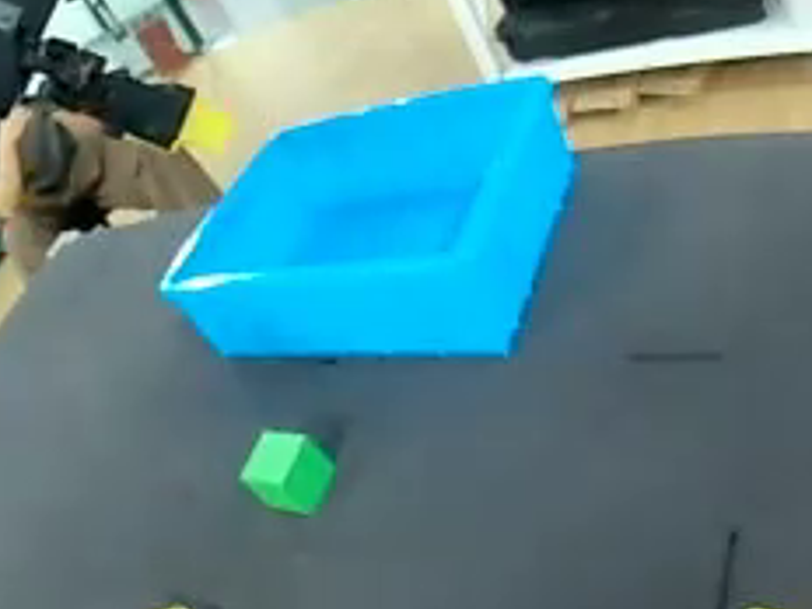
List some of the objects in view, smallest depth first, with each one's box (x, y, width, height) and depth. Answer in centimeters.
green cube: [242, 430, 94, 84]; 35.5 cm
blue plastic bin: [158, 77, 416, 280]; 49.2 cm

